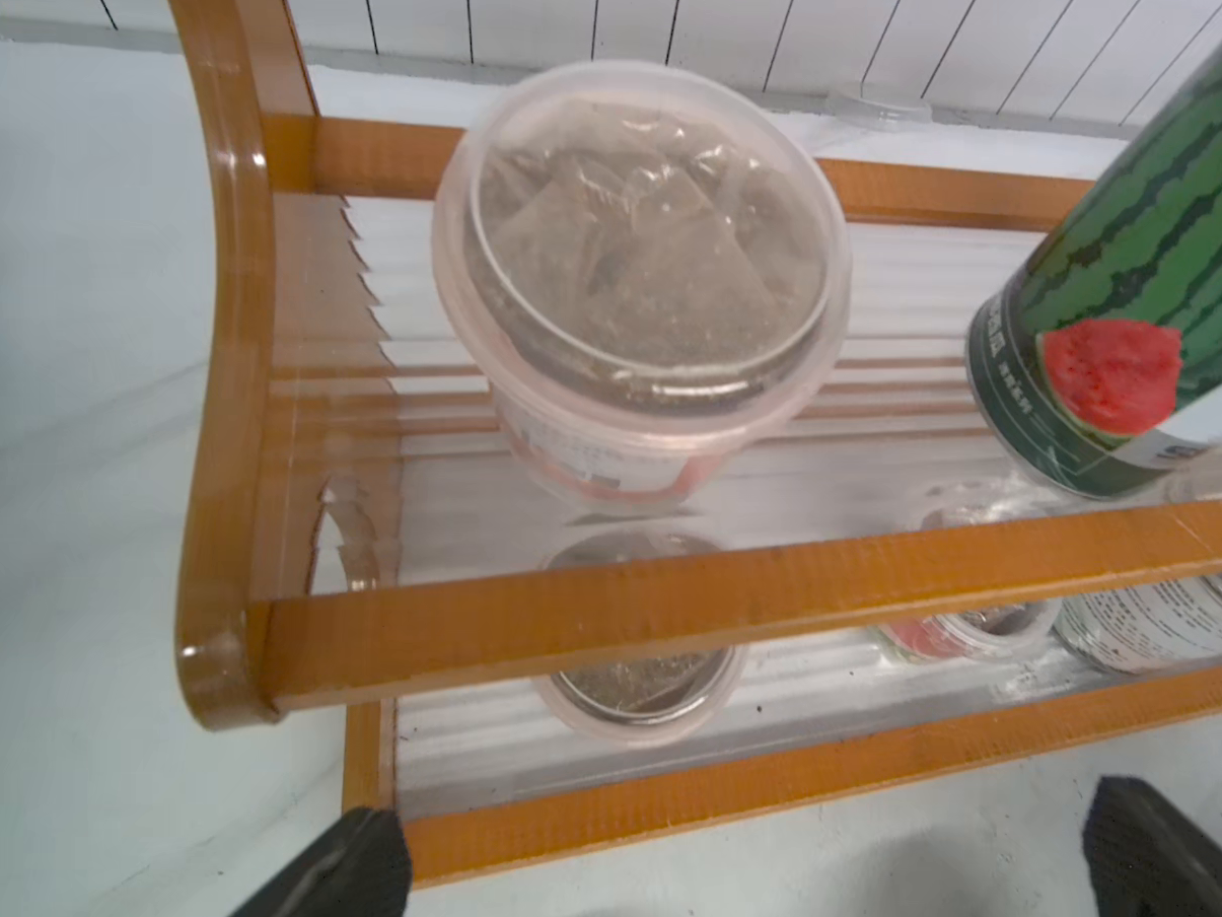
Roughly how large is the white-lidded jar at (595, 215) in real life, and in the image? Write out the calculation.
Real size ≈ 7.5 cm
Edges: (505, 95), (761, 435)
Size in the image = √((761 - 505)² + (435 - 95)²) = 426 px
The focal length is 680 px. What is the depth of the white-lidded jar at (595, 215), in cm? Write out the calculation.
Depth = focal length · real size / size in the image = 680 · 7.5 / 426 = 12.0 cm
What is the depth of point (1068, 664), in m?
0.342
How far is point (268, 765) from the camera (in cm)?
25.4
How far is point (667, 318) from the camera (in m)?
0.119
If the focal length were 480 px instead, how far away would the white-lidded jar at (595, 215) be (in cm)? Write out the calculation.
Depth = focal length · real size / size in the image = 480 · 7.5 / 426 = 8.5 cm
